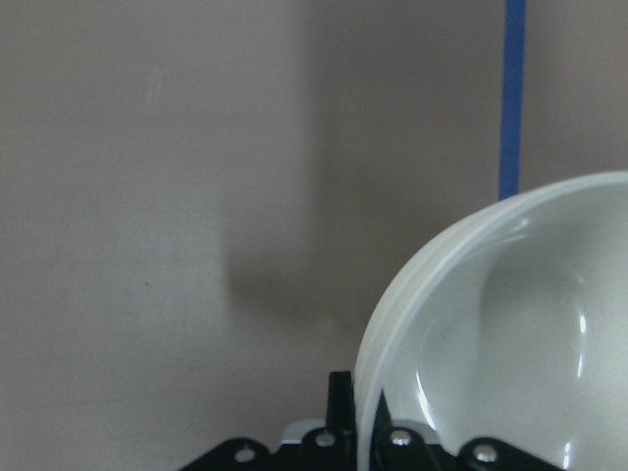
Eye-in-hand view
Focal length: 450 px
In this image, the depth of the point at (293, 321) is roughly 0.224 meters.
Looking at the point at (45, 101) and the point at (582, 89), the one further back is the point at (582, 89).
In camera coordinates, the point at (295, 140) has a depth of 0.215 meters.
The range from the camera to the point at (144, 42) is 0.203 meters.
The scene depth at the point at (101, 287) is 0.211 meters.
As the crow flies, the point at (293, 321) to the point at (45, 101) is 0.150 meters.
